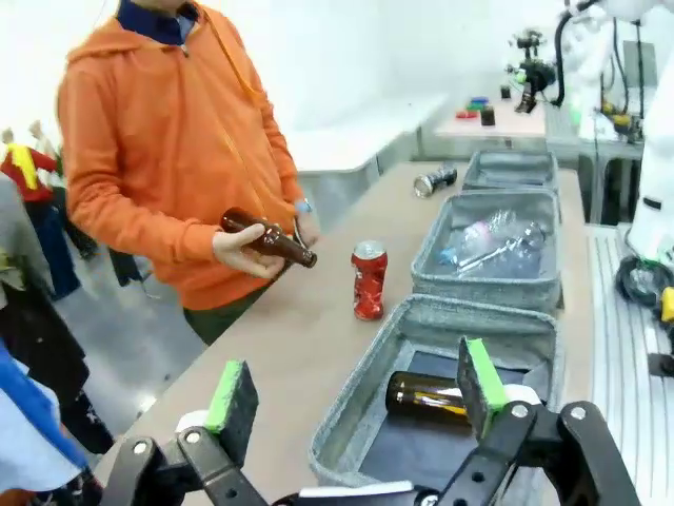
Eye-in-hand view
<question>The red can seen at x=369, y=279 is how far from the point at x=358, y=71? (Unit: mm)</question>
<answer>Roughly 2654 millimeters</answer>
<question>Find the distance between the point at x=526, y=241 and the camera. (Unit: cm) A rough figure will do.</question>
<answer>Roughly 62 centimeters</answer>
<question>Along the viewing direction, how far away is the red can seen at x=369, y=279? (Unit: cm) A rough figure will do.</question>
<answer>Roughly 58 centimeters</answer>
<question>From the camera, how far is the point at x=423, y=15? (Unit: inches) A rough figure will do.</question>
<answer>Roughly 110 inches</answer>
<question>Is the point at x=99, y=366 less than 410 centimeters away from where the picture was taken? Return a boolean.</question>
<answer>True</answer>
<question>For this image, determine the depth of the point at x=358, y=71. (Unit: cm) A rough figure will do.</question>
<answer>Roughly 276 centimeters</answer>
